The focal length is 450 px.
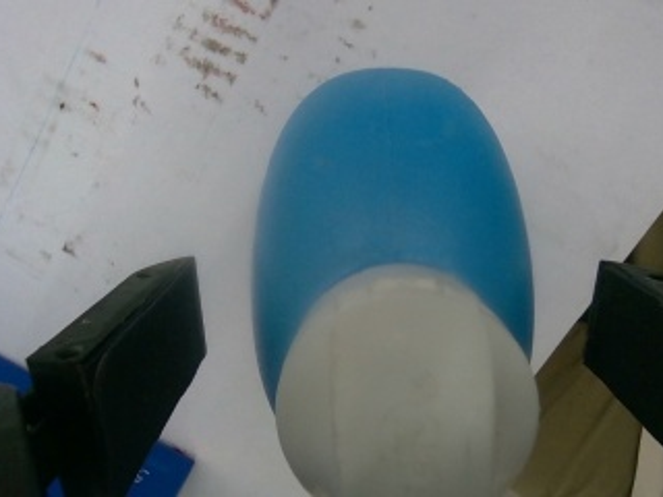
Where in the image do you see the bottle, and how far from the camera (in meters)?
(396, 257), 0.056 meters

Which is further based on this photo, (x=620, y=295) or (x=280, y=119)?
(x=280, y=119)

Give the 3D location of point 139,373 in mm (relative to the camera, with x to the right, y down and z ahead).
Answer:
(-31, 21, 75)

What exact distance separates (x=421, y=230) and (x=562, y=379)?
0.373 meters

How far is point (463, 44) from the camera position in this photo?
22.0 centimetres

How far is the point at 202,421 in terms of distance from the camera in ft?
0.877

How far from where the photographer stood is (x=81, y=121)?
23.9 cm

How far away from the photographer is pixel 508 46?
0.219m

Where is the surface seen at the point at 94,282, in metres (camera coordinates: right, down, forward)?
(-0.132, 0.019, 0.255)

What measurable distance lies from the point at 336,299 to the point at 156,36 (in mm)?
224

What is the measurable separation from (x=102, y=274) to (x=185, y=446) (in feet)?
0.369

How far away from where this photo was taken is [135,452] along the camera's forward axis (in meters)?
0.074

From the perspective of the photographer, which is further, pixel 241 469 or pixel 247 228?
pixel 241 469

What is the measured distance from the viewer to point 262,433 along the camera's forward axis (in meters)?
0.267

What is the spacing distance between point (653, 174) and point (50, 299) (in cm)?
33.4

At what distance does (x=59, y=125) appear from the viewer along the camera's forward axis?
0.240 meters

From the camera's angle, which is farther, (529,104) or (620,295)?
(529,104)

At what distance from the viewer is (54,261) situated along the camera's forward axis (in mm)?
254
